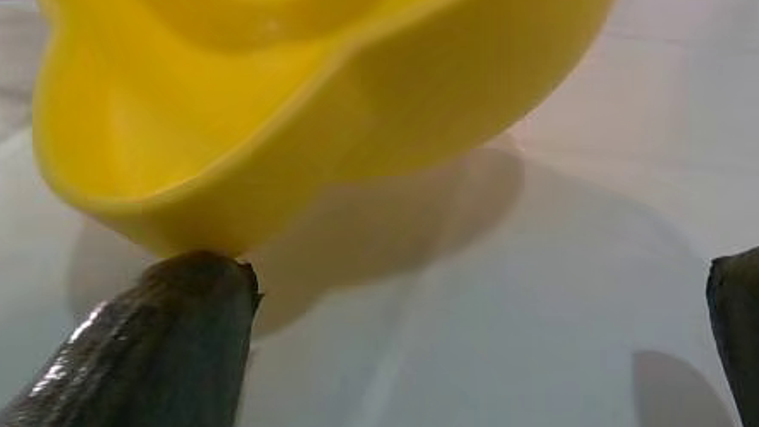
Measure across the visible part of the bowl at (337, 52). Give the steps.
Real size ≈ 8.5 cm
Endpoints: (47, 52), (583, 52)
Size in the image = 583 − 47 = 536 px
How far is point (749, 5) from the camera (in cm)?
31.7
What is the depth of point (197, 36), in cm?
15.2
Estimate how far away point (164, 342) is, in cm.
7.1
